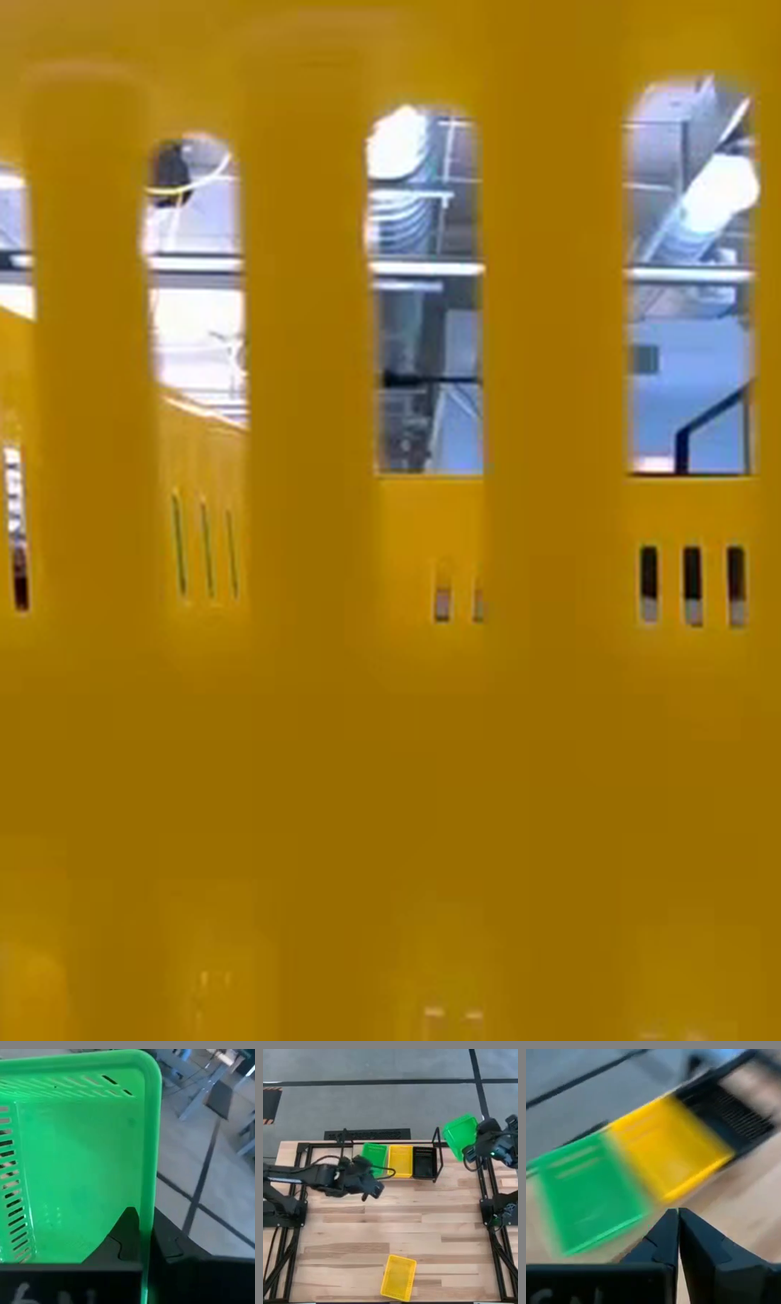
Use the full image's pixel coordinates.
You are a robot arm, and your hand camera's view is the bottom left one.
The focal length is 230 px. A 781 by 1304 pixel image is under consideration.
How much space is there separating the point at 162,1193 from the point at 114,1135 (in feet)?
6.279

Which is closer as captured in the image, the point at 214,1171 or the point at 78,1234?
the point at 78,1234

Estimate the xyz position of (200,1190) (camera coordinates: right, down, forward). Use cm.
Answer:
(71.6, 13.7, 230.8)

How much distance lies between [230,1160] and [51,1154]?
312.8 cm

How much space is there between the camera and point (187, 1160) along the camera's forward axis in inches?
99.11

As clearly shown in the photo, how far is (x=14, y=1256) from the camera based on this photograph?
0.564 feet

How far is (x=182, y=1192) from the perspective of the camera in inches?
85.23

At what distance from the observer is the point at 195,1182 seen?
235.1 cm

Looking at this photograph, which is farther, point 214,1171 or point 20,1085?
point 214,1171

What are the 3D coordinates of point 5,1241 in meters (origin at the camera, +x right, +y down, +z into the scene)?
(-0.090, 0.048, 0.162)

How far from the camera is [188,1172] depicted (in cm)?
240.4

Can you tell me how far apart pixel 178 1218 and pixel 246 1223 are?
33.32 inches

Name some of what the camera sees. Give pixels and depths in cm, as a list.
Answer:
- green basket (147, 1202): 7.9 cm

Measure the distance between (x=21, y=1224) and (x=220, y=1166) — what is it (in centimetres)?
285.4

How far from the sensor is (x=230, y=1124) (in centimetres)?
366.8

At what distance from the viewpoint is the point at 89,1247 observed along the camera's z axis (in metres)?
0.183

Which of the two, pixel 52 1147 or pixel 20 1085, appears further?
pixel 52 1147

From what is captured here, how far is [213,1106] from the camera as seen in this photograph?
365.1 cm
